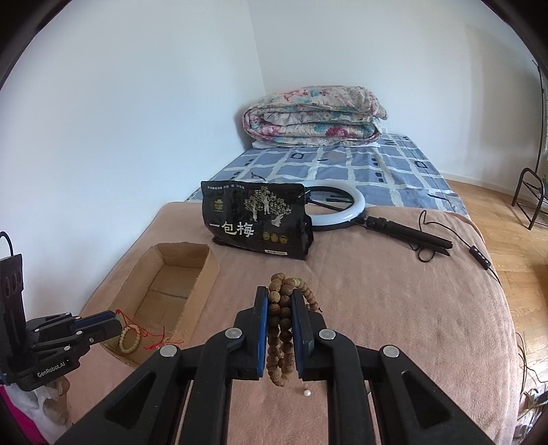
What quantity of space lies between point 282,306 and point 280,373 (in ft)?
0.141

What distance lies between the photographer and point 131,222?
21.57 inches

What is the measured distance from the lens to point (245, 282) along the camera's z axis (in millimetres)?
390

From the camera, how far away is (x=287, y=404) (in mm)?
211

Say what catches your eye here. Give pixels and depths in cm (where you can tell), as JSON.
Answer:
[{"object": "checked sheet", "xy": [342, 168], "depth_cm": 76.9}, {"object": "ring light", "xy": [337, 209]}, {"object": "folded floral quilt", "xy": [313, 118], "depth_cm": 93.1}, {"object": "cord", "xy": [150, 334]}]

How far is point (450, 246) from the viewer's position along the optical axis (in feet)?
1.083

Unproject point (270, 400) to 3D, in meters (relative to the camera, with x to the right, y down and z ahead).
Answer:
(-0.007, 0.216, 0.219)

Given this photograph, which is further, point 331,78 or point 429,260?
point 331,78

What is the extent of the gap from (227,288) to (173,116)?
26.00 inches

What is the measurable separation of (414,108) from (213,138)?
1.340 m

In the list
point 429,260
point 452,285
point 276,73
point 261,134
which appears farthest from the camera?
point 276,73

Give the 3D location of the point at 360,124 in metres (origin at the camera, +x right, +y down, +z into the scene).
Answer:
(0.429, -0.570, 0.882)

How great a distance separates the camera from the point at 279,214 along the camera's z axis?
38.6 cm

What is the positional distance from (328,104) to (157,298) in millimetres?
1016

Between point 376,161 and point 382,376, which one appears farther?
point 376,161

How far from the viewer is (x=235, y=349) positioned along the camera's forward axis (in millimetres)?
71

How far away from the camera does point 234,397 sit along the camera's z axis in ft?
0.736

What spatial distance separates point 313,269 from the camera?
390 millimetres
